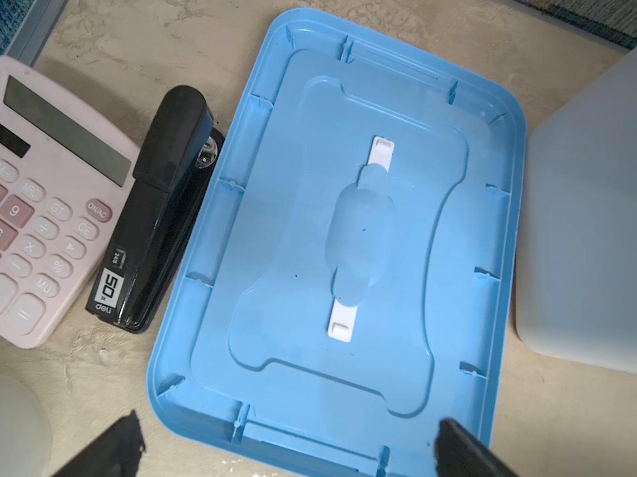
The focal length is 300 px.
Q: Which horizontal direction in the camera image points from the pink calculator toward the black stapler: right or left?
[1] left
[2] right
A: [2] right
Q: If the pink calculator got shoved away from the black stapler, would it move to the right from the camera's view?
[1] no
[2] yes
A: [1] no
